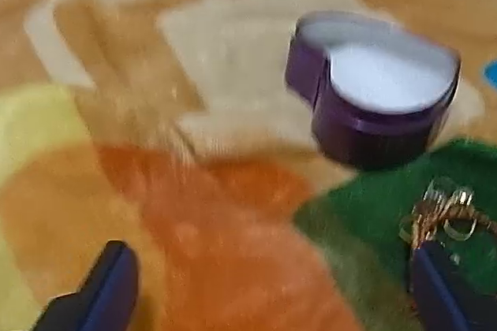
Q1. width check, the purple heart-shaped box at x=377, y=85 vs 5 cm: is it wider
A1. yes

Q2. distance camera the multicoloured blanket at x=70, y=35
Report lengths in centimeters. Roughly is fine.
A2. Depth: 27 cm.

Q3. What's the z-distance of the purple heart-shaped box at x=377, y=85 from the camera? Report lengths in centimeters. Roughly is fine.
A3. 26 cm, roughly.

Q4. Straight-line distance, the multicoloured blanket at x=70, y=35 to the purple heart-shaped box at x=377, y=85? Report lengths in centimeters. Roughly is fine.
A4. approx 18 cm

